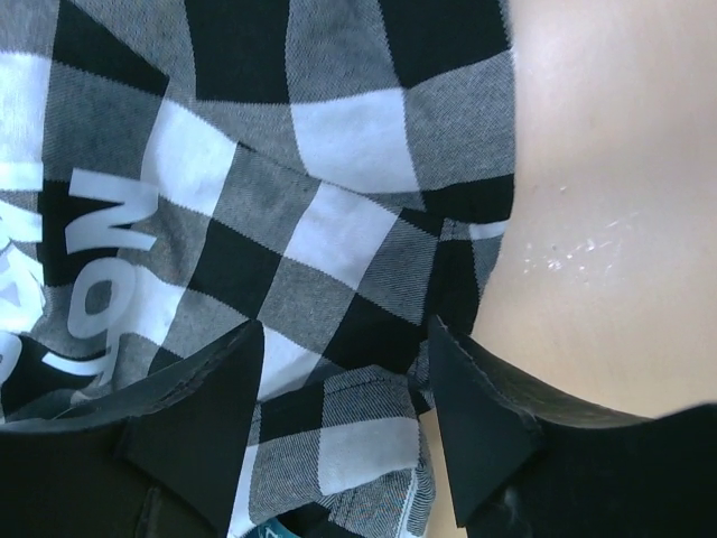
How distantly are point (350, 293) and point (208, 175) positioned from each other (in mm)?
75

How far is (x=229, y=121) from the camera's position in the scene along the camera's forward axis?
16.6 cm

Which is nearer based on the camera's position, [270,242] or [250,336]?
[250,336]

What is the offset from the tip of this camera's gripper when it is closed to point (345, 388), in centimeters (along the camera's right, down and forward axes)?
(-0.1, 2.5, 2.1)

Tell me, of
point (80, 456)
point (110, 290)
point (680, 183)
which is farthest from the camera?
point (110, 290)

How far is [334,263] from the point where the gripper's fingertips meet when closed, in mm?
42

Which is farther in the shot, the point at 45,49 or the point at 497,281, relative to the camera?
the point at 497,281

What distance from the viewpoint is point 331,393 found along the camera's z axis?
17.2 centimetres

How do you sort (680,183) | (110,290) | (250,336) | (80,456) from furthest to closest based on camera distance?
(110,290) > (680,183) > (250,336) > (80,456)

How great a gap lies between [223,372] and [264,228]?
3.48 inches

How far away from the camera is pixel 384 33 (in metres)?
0.149

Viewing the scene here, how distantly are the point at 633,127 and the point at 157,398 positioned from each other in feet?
0.562

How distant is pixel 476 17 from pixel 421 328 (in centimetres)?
11.6

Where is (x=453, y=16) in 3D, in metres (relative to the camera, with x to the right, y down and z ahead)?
(0.030, -0.084, 0.144)

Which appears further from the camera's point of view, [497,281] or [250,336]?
[497,281]

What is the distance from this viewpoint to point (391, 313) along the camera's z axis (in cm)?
18.6

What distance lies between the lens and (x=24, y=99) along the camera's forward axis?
0.138 meters

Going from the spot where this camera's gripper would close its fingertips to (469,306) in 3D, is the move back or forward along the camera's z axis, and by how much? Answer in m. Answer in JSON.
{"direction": "forward", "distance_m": 0.028}

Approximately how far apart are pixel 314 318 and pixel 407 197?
0.067 m

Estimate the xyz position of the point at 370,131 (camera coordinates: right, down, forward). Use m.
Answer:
(0.003, -0.051, 0.160)

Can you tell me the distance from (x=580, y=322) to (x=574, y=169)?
0.201 ft

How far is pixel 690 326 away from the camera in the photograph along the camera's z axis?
172 millimetres

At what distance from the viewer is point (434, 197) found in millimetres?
167

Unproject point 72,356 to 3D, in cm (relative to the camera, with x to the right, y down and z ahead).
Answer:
(-11.9, 3.5, 18.0)

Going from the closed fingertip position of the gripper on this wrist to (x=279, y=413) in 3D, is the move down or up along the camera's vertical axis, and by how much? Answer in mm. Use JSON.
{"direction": "down", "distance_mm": 39}

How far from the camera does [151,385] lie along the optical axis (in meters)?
0.090

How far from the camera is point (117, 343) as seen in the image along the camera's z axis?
20.2cm
